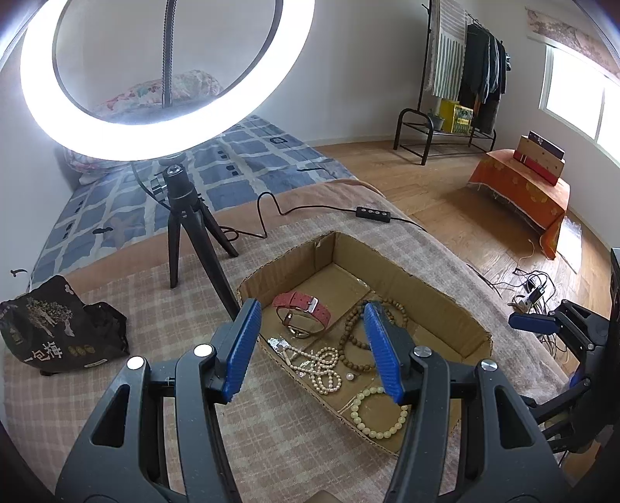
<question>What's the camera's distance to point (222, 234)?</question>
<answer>approximately 31.8 cm</answer>
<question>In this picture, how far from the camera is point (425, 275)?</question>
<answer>approximately 34.4 cm</answer>
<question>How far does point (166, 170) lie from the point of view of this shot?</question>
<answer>approximately 19.3 cm</answer>
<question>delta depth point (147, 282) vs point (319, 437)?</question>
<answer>approximately 13.5 cm</answer>
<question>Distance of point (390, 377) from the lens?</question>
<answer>approximately 7.1 cm</answer>
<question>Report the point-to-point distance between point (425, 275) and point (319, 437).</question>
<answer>approximately 27.7 cm</answer>
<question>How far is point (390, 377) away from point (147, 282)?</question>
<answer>approximately 38.0 cm</answer>
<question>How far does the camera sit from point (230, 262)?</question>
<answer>approximately 36.3 cm</answer>
